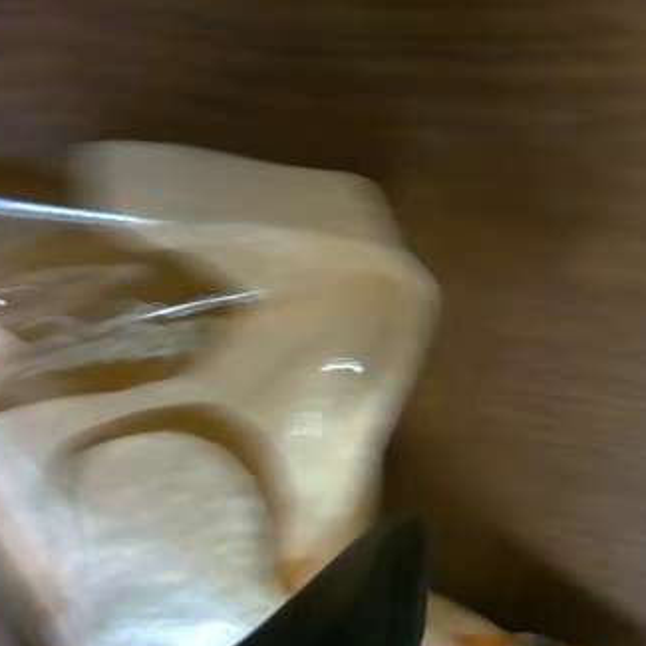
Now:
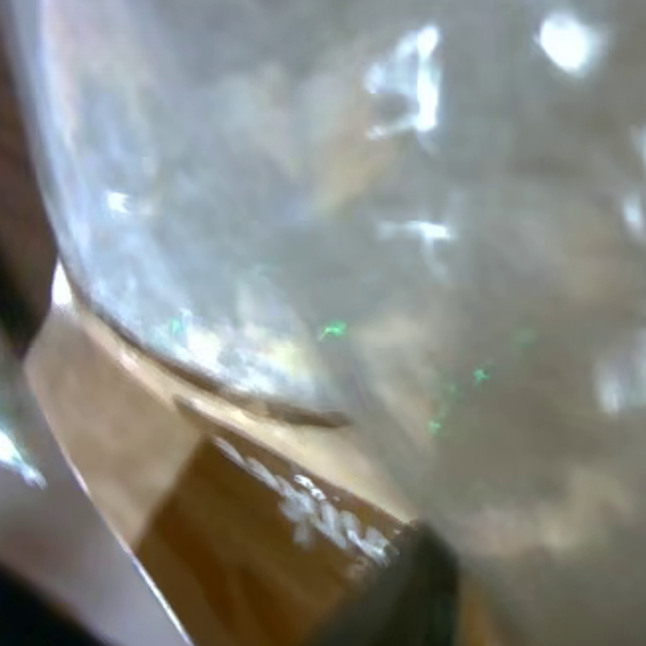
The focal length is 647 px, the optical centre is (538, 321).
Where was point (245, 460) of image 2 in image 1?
out of view
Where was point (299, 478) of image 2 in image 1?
out of view
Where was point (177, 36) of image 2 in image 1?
[202, 521]
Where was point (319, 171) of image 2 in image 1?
[286, 575]
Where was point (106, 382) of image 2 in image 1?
out of view
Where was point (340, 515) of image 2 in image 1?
out of view
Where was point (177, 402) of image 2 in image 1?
out of view
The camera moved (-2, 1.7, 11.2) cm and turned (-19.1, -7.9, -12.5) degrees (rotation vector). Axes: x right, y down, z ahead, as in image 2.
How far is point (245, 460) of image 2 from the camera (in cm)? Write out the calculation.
Same point in image 1: out of view, so can't triangulate
Estimated depth: about 15.0 cm
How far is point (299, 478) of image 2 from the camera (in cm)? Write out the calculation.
Same point in image 1: out of view, so can't triangulate
Estimated depth: about 14.5 cm
